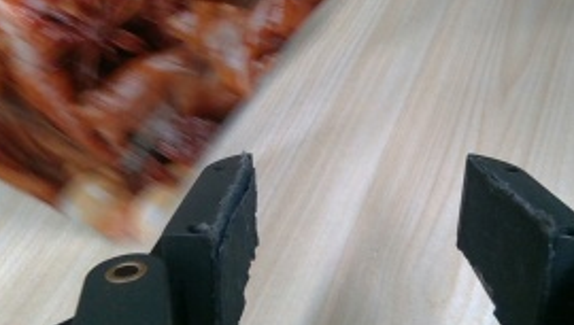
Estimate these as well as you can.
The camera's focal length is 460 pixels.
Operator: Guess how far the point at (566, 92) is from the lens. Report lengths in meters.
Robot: approximately 0.195 m
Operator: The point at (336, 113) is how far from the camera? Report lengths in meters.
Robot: approximately 0.192 m
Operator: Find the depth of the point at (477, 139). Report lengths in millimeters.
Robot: approximately 183 mm
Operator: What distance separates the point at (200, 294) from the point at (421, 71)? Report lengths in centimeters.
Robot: approximately 16.2 cm
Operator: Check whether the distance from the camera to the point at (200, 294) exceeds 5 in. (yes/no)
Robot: no
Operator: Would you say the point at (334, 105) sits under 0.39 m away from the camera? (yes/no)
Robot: yes
